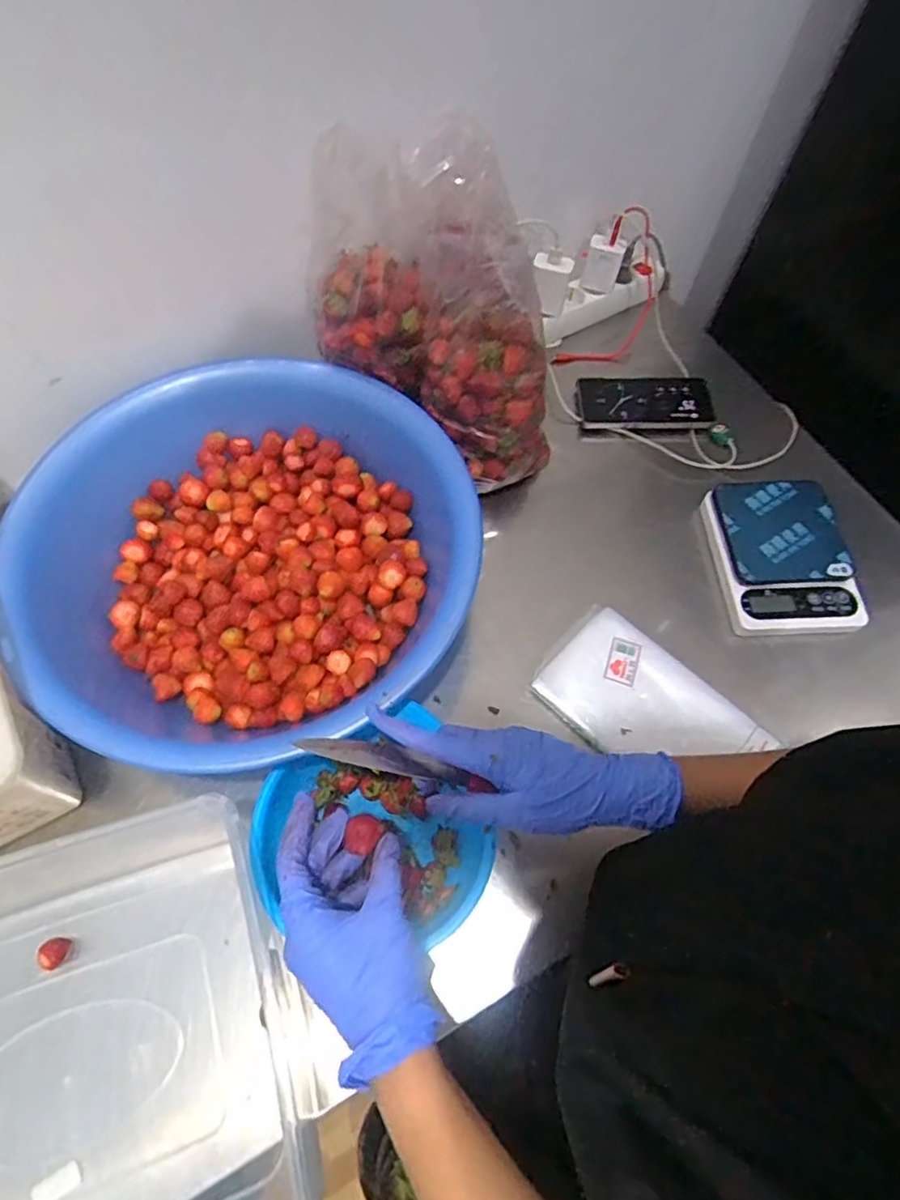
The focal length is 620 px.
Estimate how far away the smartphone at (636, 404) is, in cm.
77.8
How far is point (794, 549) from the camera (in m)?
0.661
